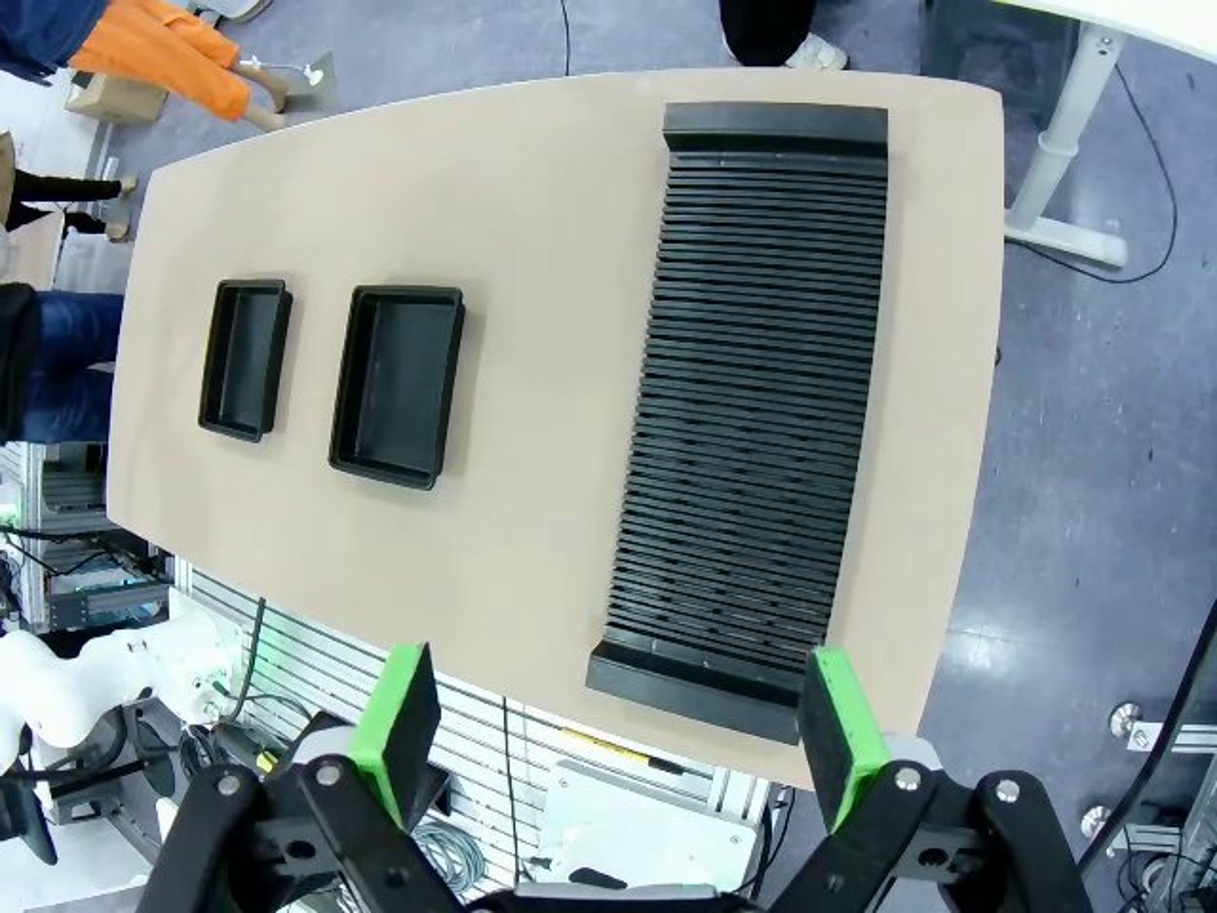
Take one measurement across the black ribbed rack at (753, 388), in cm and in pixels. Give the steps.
Actual span ≈ 17.6 cm
Edge pixels: (640, 399), (862, 430)
Apparent span = √((862 - 640)² + (430 - 399)²) = 224 px
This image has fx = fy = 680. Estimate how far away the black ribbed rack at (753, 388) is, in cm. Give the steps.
Distance = focal length × actual span / apparent span = 680 × 17.6 / 224 = 53.4 cm
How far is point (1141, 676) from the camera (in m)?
1.080
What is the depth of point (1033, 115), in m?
1.118
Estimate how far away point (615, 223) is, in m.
0.570
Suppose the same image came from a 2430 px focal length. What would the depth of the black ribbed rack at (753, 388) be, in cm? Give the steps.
Distance = focal length × actual span / apparent span = 2430 × 17.6 / 224 = 190.9 cm
